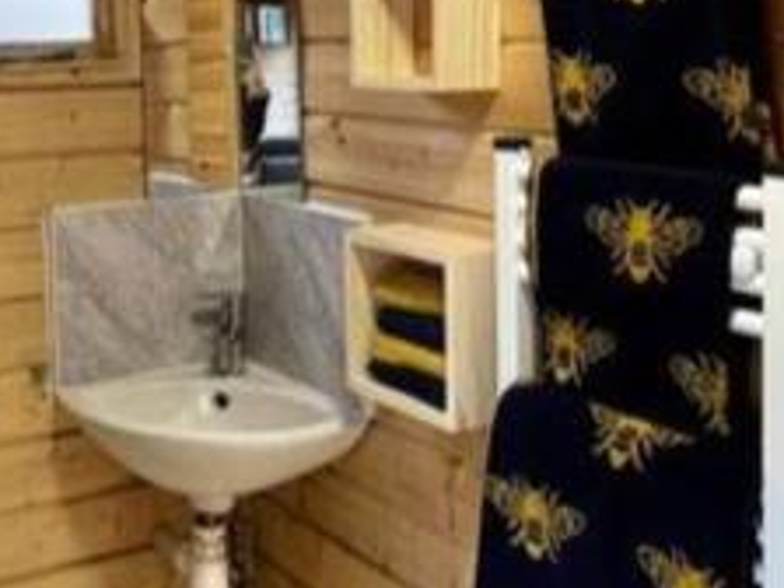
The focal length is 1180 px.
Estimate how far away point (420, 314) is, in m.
1.801
